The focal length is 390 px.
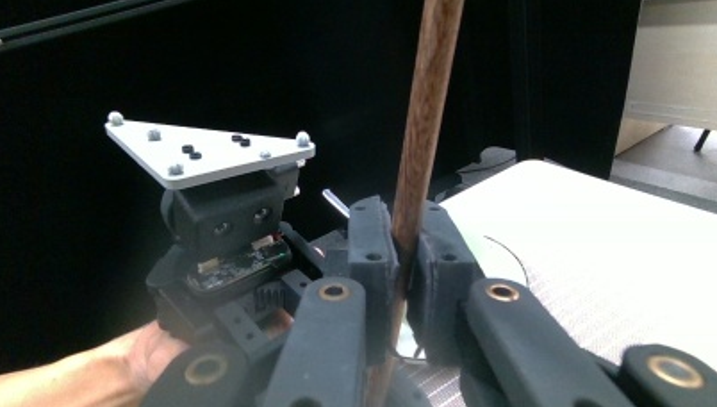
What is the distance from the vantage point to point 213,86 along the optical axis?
111.3 cm

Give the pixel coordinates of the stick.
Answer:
[418, 145]

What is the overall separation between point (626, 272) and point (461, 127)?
1350mm

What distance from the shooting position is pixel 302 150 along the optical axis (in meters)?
0.16

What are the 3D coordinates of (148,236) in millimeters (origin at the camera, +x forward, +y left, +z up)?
(1166, 632, -100)

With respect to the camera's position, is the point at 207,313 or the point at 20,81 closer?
the point at 207,313

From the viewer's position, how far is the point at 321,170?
4.543 ft

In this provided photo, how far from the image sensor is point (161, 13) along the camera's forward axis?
0.98 meters

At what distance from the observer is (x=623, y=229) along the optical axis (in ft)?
1.40

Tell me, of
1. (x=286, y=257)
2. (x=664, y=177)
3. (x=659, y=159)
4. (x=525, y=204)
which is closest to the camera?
(x=286, y=257)

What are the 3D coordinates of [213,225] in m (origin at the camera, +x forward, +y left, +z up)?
(0.150, 0.056, -0.009)

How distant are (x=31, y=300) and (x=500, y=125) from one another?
5.758 feet

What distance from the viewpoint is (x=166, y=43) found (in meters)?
1.02

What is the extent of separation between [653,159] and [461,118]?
86.8 centimetres

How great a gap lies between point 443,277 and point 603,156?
5.008 ft

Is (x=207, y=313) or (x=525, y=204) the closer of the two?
(x=207, y=313)

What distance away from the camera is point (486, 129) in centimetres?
173.3

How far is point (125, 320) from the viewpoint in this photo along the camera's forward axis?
48.91 inches
